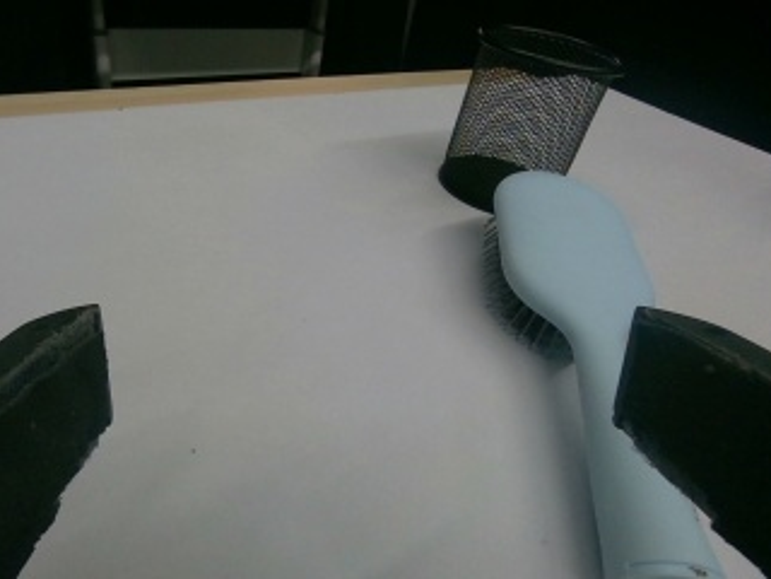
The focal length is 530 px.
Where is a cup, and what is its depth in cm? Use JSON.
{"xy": [543, 75], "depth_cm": 29.4}
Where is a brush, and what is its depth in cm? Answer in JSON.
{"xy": [564, 259], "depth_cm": 24.1}
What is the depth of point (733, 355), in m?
0.070
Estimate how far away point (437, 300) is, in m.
0.269
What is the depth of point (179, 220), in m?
0.287
